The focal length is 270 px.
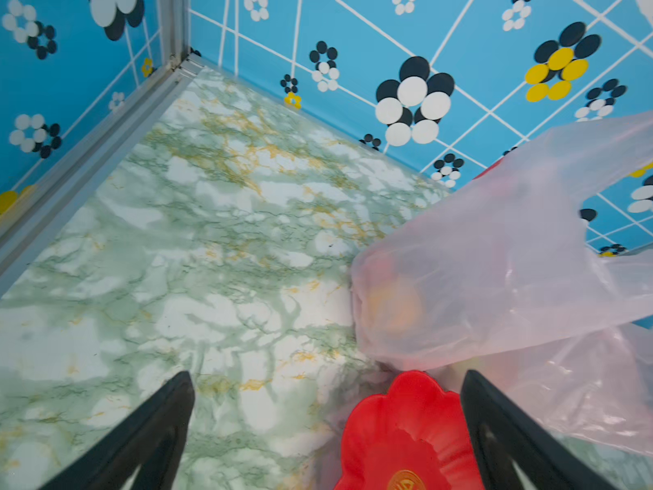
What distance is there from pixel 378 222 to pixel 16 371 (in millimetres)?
490

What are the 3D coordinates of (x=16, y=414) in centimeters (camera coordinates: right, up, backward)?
(-26.8, -13.6, -24.0)

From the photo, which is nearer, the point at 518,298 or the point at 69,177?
the point at 518,298

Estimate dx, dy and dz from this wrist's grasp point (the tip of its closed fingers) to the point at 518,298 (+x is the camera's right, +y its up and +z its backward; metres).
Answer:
(0.150, 0.007, -0.119)

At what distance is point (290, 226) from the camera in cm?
43.6

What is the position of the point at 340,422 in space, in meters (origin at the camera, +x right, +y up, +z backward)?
(0.017, -0.202, -0.346)

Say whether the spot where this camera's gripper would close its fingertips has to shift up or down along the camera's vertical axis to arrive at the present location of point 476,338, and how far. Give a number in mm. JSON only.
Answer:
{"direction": "down", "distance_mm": 31}

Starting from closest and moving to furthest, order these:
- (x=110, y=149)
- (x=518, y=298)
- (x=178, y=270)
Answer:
(x=518, y=298) < (x=178, y=270) < (x=110, y=149)

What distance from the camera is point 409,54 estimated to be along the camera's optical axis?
0.475 metres

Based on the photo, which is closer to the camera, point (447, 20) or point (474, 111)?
point (447, 20)

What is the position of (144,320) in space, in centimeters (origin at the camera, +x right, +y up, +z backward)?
(-20.2, -7.8, -30.5)

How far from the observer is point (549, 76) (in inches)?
18.44

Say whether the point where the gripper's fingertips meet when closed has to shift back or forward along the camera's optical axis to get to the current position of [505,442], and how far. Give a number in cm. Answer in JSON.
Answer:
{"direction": "back", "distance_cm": 1.9}

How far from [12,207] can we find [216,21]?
41.4 centimetres

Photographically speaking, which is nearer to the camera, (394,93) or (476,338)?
(476,338)

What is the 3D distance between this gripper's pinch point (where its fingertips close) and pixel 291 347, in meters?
0.276

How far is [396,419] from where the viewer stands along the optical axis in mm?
362

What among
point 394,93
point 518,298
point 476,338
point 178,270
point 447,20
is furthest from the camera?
point 394,93

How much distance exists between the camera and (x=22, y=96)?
28.2 cm

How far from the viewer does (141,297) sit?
0.312m

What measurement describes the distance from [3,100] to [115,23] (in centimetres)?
18.0

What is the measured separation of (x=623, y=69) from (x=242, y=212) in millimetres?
654

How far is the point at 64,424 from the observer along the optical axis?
0.249 m

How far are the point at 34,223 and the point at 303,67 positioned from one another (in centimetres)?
47.1

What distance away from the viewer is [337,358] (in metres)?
0.377

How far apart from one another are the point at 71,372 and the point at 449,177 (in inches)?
28.84

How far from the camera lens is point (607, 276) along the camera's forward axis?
180mm
